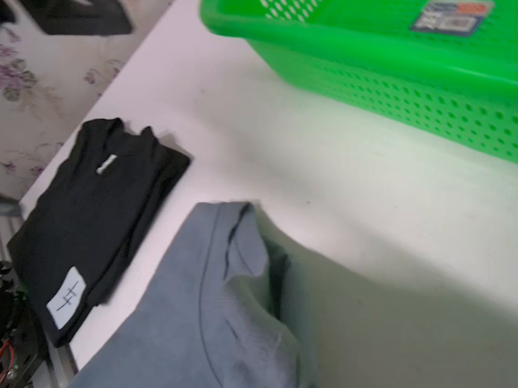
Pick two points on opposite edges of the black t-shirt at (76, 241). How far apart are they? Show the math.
Actual size: about 23.9 cm
Edge pixels: (33, 310), (148, 127)
Apparent size = sqrt((148 - 33)^2 + (310 - 127)^2) = 216 px
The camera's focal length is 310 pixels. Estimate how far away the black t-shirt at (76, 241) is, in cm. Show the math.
Depth = focal length * actual size / apparent size = 310 * 23.9 / 216 = 34.3 cm
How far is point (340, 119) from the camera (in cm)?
26.9
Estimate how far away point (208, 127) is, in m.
0.361
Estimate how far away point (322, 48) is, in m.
0.183
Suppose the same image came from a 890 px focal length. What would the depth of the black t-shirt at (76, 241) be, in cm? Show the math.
Depth = focal length * actual size / apparent size = 890 * 23.9 / 216 = 98.5 cm
